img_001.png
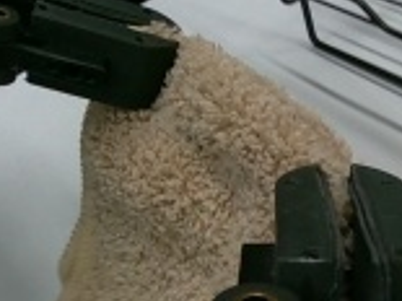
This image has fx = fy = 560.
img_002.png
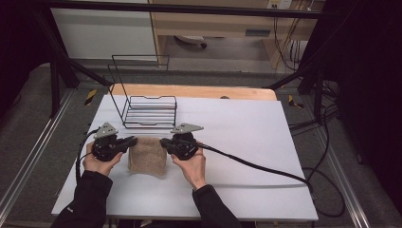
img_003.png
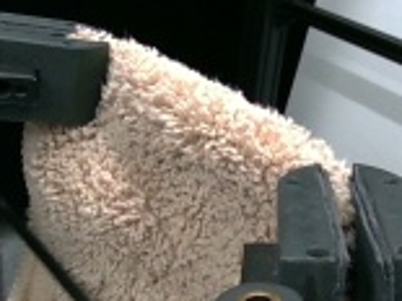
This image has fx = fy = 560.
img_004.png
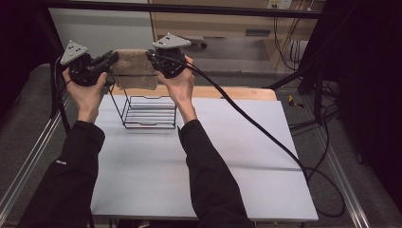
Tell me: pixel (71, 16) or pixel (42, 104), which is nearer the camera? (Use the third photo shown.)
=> Pixel (42, 104)
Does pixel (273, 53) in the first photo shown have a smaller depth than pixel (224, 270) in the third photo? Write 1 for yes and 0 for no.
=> 0
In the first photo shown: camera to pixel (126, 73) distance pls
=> 169 mm
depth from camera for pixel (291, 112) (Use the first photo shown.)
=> 138 mm
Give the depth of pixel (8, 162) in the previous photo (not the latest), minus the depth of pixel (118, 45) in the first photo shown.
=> 1358 mm
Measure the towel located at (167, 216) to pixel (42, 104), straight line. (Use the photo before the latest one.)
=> 46 mm
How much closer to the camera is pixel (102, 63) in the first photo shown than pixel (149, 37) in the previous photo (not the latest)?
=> 1278 mm
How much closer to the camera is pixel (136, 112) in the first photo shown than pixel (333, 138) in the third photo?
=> 1453 mm
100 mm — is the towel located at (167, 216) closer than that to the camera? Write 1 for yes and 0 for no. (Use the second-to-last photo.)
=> 0
